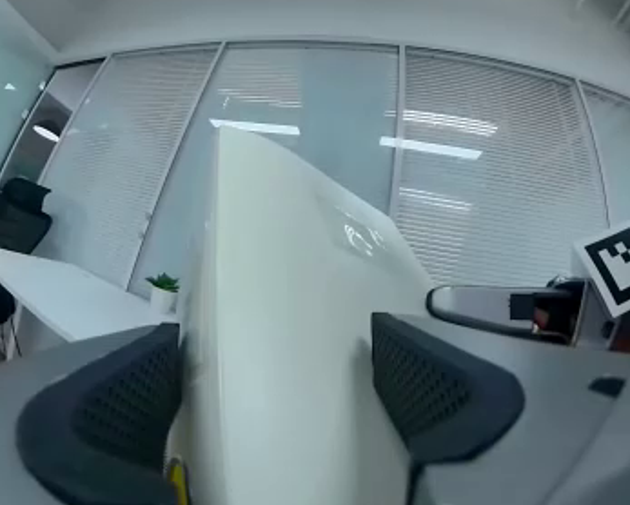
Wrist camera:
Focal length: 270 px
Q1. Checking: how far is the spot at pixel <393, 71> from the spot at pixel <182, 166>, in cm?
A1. Around 117.7 centimeters, point to point.

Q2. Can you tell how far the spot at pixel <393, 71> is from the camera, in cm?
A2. Roughly 116.1 centimeters from the viewpoint.

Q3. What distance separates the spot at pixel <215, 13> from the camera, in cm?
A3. Somewhere near 131.5 centimeters.

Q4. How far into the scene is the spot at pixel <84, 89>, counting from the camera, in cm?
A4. I'd say 143.5 centimeters.

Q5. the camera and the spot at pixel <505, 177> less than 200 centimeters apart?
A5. yep

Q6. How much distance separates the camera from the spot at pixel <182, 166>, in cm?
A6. Maybe 119.8 centimeters.

